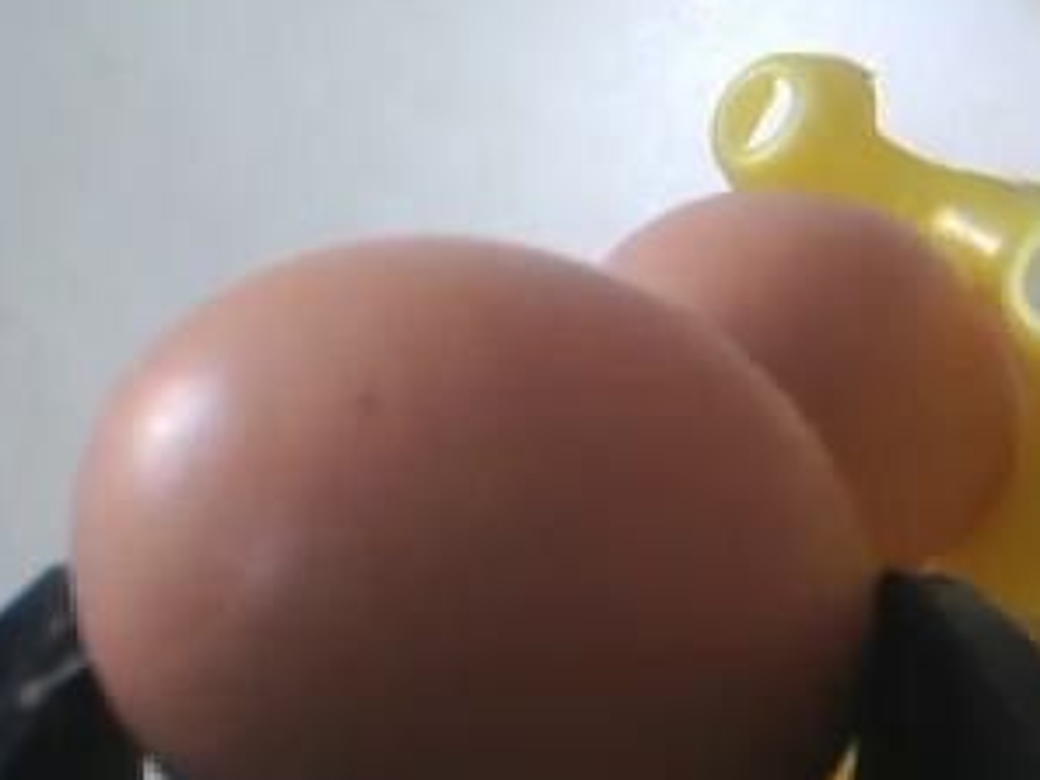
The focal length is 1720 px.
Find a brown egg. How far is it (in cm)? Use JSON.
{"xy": [474, 585], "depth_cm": 8.9}
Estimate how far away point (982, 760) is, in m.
0.10
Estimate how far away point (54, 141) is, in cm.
41.0
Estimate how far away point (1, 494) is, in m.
0.38
